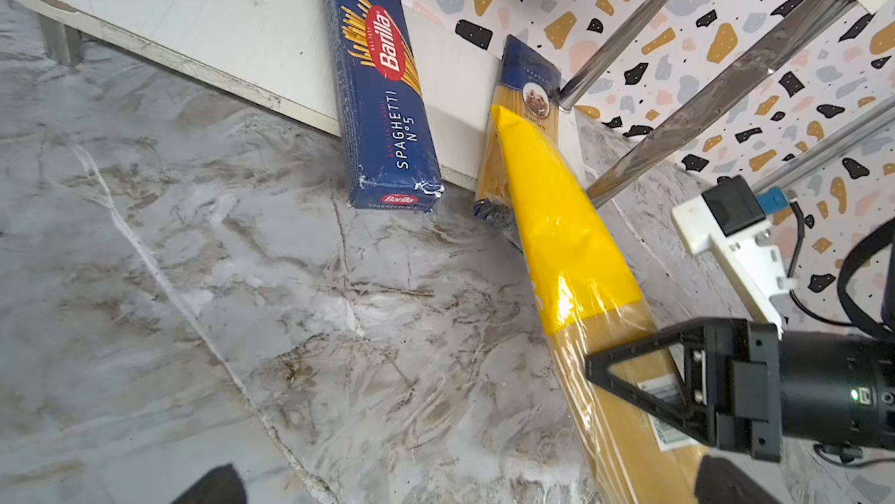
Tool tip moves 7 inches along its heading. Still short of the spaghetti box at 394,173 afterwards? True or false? true
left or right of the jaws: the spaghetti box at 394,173 Looks like left.
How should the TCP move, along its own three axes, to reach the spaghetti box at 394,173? Move 2.1 inches to the left, 0.9 inches down and 9.9 inches forward.
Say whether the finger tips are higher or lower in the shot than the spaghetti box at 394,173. The finger tips are lower in the shot.
